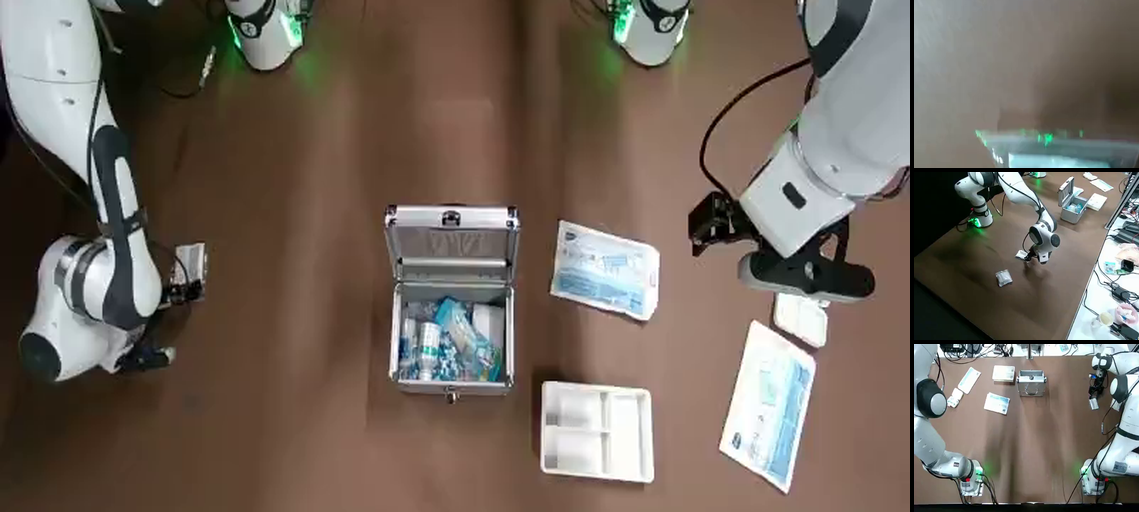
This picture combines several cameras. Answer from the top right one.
Input: Judging by depth only, is the spot at <1044, 9> nearer to the viewer than the spot at <943, 69>? (yes/no)
Output: Yes.
Input: Is the spot at <930, 16> farther from the camera than the spot at <969, 129>, or is it the other way around?
Output: spot at <969, 129>
Input: the spot at <959, 89> or the spot at <988, 147> nearer to camera
Output: spot at <959, 89>
Input: distance the spot at <988, 147> and the spot at <930, 16>
(in centimetres)
Output: 8.6
Input: So how far away from us is the spot at <1067, 54> in this picture in centimetres?
Output: 10.9
